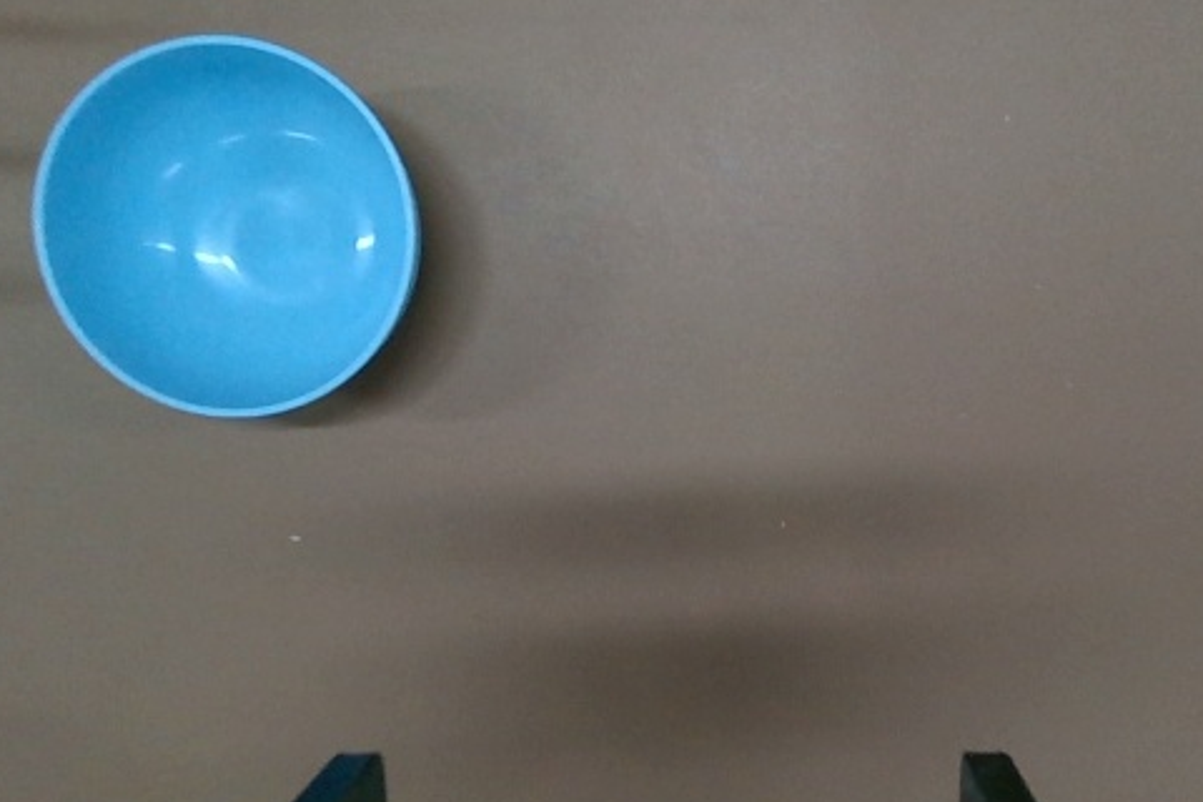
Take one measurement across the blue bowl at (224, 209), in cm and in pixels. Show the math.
True size ≈ 13.5 cm
Edge pixels: (225, 36), (225, 414)
Apparent size = 414 - 36 = 378 px
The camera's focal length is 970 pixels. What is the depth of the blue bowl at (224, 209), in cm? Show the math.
Distance = focal length × true size / apparent size = 970 × 13.5 / 378 = 34.6 cm
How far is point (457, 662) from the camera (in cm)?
41.4
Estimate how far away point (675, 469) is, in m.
0.41
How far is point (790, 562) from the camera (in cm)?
41.3
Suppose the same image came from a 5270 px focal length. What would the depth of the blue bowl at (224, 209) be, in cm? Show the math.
Distance = focal length × true size / apparent size = 5270 × 13.5 / 378 = 188.2 cm
